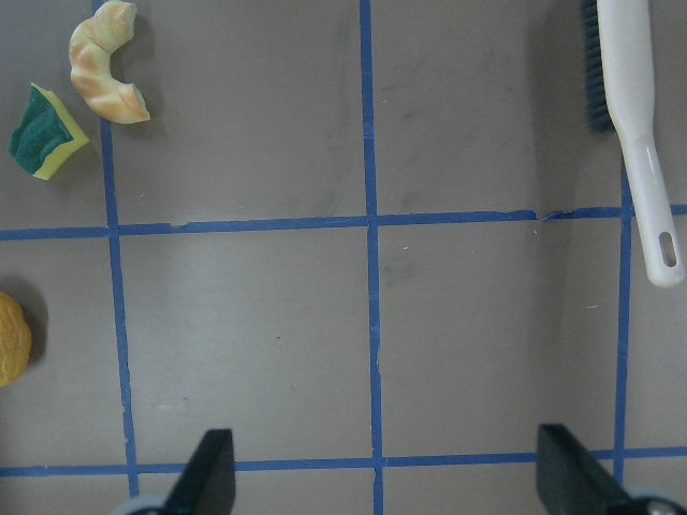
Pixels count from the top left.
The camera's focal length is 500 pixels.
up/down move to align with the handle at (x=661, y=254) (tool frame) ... 3.9 cm up
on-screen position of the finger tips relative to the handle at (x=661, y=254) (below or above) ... below
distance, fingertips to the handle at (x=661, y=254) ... 32.9 cm
